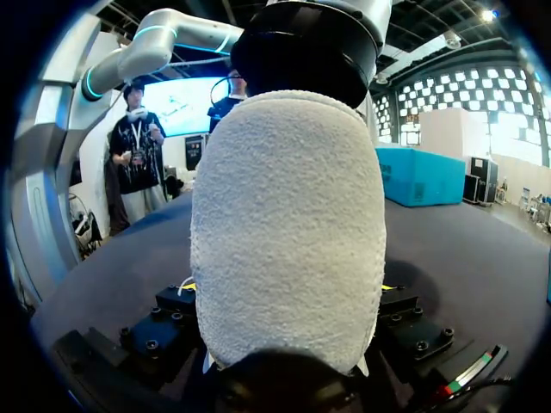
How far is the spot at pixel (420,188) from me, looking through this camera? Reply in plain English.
Around 14.0 inches.

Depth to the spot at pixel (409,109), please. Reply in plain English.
It's roughly 164.9 inches from the lens.

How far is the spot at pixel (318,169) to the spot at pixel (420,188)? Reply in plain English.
They're about 17.5 inches apart.

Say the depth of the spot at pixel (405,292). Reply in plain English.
2.8 inches or so.

